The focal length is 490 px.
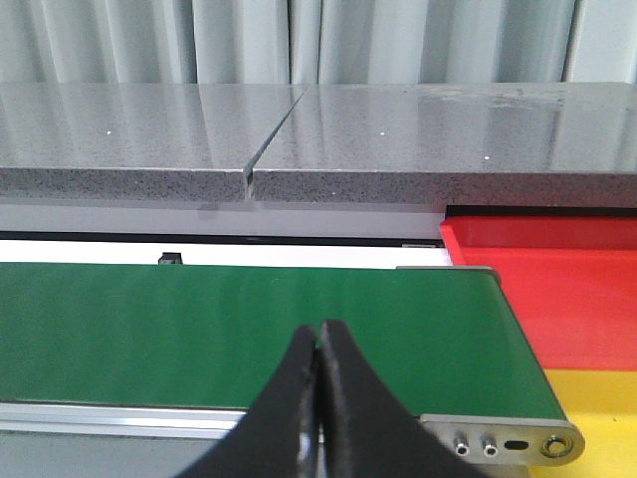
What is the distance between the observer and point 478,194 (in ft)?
1.736

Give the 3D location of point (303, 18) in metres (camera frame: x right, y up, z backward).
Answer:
(-0.025, 0.442, -1.041)

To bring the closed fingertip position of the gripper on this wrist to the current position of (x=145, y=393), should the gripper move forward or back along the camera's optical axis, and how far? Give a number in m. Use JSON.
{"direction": "forward", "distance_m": 0.156}

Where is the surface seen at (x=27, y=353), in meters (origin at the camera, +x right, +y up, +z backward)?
(-0.178, -0.077, -0.306)

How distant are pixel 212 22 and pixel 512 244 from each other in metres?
0.833

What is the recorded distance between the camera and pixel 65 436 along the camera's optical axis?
27.6 centimetres

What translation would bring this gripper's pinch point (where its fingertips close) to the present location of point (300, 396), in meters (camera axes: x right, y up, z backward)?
(-0.005, 0.004, 0.036)

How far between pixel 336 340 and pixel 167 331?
247mm

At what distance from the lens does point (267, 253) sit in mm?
567

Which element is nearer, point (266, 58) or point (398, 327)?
point (398, 327)

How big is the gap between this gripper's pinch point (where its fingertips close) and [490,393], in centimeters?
18.6

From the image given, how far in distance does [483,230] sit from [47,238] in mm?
525

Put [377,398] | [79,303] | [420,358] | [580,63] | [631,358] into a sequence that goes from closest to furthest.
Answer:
[377,398] < [420,358] < [79,303] < [631,358] < [580,63]

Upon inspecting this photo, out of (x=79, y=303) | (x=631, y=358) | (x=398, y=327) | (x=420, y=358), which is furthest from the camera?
(x=631, y=358)

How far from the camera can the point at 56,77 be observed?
1177mm

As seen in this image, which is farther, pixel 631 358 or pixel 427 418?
pixel 631 358

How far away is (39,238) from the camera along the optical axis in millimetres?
613

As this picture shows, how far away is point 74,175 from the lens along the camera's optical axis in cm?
55.7

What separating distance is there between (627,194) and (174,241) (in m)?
0.507

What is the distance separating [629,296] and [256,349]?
0.376 meters

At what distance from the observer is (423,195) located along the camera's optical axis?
535 mm

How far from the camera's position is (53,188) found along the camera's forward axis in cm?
56.9

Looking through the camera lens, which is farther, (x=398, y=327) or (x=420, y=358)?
(x=398, y=327)

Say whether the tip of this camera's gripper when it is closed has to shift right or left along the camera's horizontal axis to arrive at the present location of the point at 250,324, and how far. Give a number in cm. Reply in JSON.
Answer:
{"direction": "left", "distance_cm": 4.6}

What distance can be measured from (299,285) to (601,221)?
1.205 ft

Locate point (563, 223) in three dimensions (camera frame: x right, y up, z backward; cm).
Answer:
(27.3, 0.5, -54.2)

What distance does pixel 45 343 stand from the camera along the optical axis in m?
0.314
